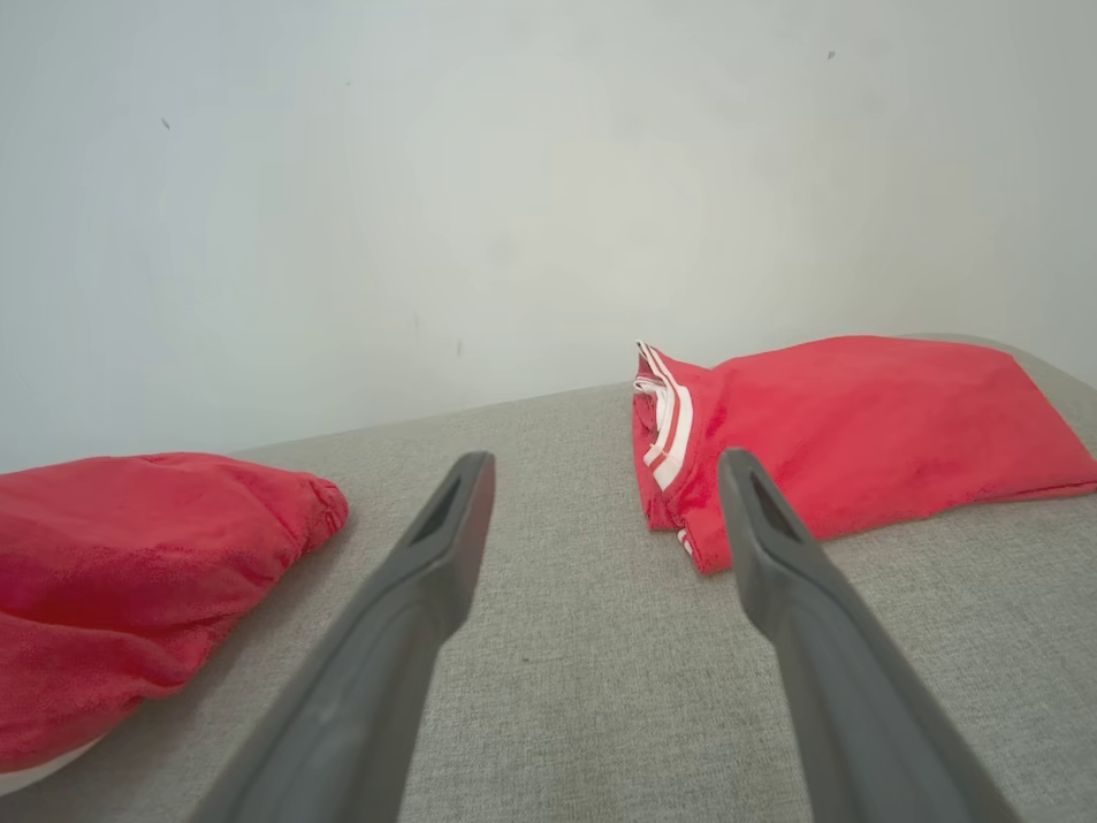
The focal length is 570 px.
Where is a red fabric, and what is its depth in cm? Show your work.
Location: (899, 429)
Edges: (636, 461), (1080, 441)
Apparent span = √((1080 - 636)² + (461 - 441)²) = 444 px
Physical span ≈ 20.4 cm
Distance from the camera = focal length · physical span / apparent span = 570 · 20.4 / 444 = 26.2 cm
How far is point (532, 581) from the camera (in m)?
0.24
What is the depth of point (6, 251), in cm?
47.9
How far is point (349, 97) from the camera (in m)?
0.45
